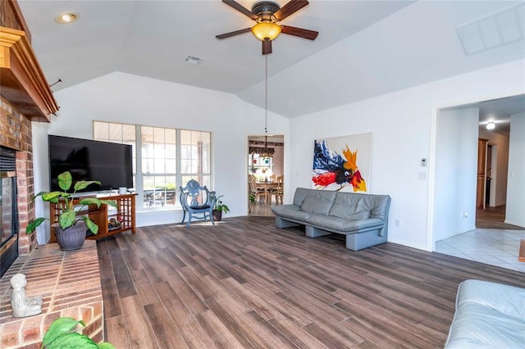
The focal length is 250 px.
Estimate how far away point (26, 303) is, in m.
1.542
